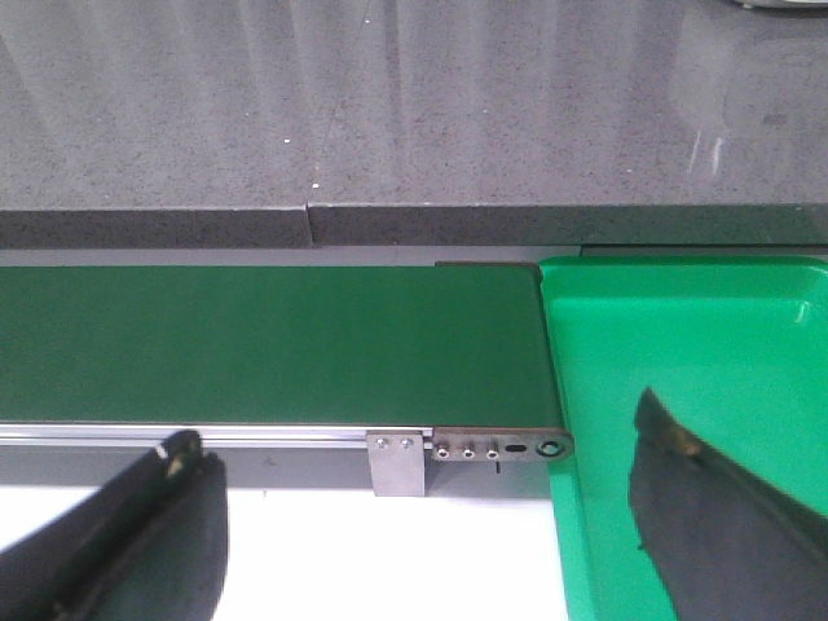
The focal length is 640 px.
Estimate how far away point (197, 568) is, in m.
0.105
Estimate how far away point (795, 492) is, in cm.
40.8
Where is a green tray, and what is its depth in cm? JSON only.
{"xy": [726, 335], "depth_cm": 51.3}
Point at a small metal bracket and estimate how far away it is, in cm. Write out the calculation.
Pixel: (395, 452)
Edge pixels: (370, 464), (423, 463)
Apparent size = √((423 − 370)² + (464 − 463)²) = 53 px
Actual size ≈ 3.3 cm
Depth = focal length × actual size ÷ apparent size = 640 × 3.3 ÷ 53 = 39.8 cm
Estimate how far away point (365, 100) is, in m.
0.647
